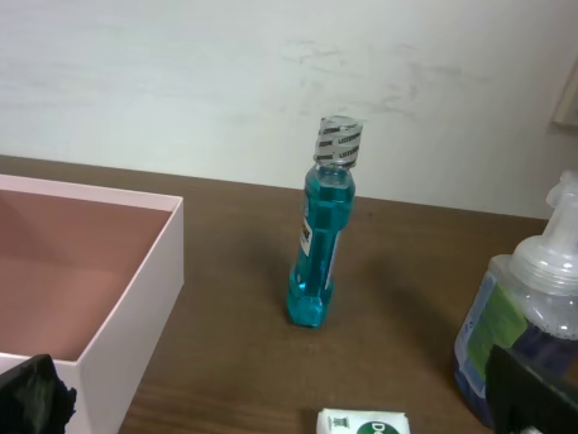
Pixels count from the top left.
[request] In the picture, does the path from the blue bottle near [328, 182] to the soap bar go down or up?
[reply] Down
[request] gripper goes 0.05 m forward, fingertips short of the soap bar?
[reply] Yes
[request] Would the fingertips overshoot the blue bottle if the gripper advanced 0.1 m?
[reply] No
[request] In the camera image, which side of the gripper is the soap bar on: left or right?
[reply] Right
